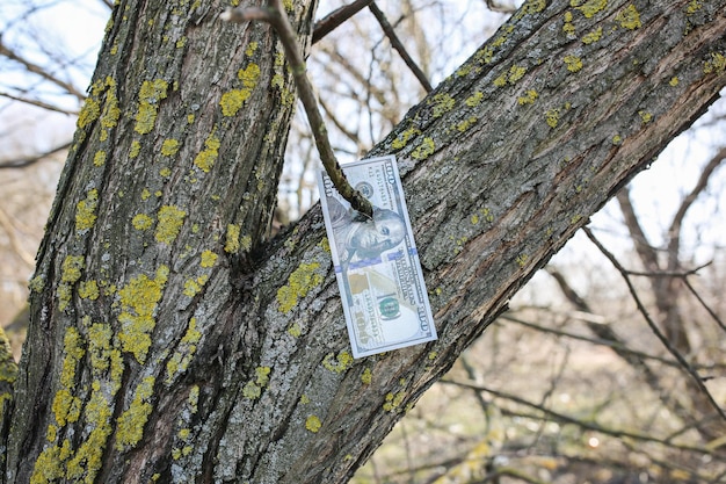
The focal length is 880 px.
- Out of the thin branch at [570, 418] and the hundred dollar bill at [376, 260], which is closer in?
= hundred dollar bill
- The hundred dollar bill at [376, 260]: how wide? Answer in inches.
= 2.5
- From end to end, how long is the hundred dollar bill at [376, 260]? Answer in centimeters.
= 15.0
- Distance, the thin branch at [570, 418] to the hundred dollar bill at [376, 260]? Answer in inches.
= 28.0
